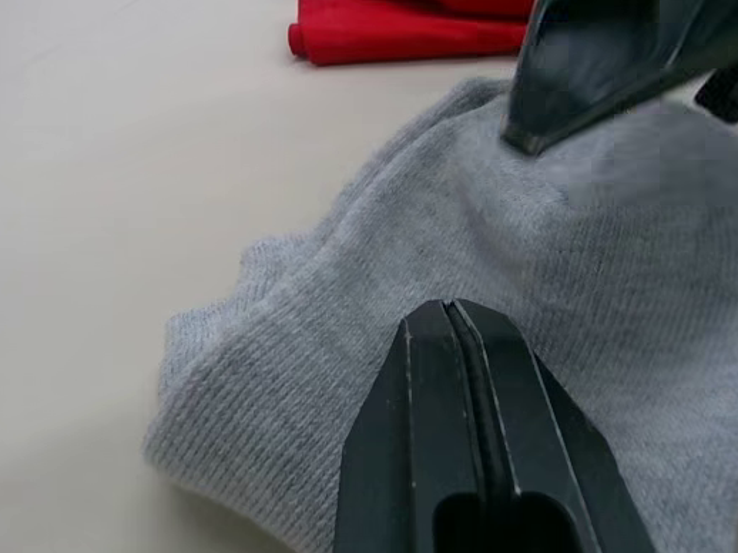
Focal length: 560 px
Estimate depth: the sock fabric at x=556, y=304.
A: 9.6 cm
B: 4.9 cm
A
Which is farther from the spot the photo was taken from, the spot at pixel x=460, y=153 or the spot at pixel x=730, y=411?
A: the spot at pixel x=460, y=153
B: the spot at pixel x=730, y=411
A
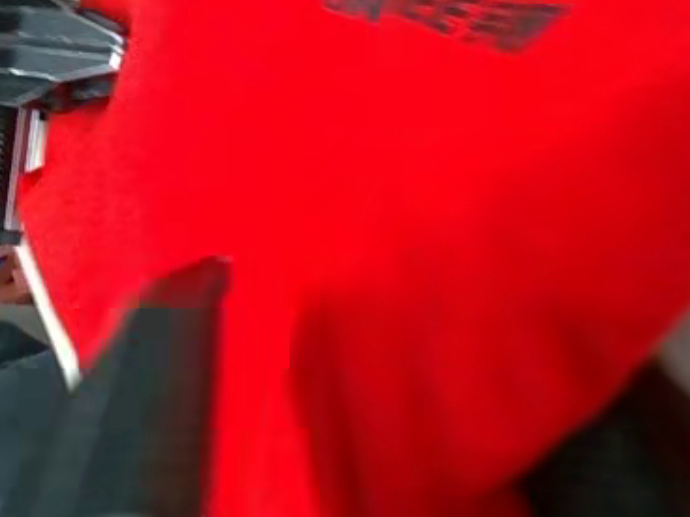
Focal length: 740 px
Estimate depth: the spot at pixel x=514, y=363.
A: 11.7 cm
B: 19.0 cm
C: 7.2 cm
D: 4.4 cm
C
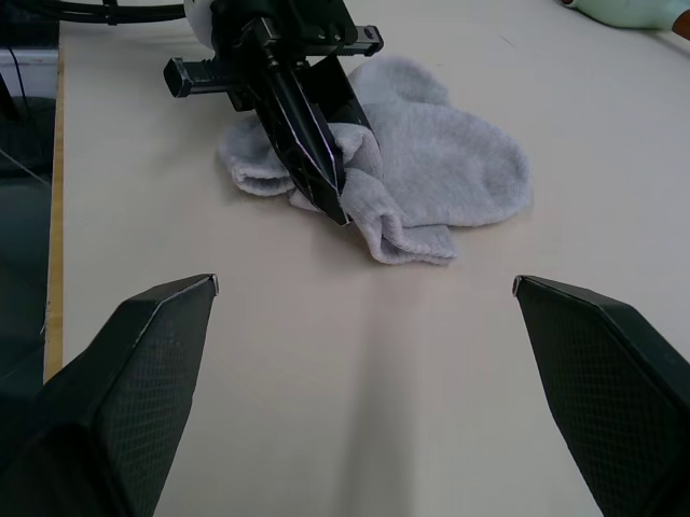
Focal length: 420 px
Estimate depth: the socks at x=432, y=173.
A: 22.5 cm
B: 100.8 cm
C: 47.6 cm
A
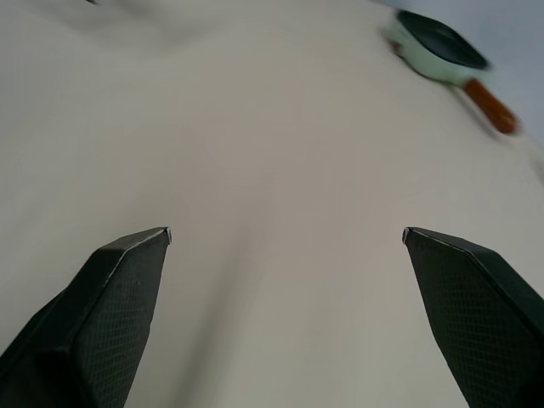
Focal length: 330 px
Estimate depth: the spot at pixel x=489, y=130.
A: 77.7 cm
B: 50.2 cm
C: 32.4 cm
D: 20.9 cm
B
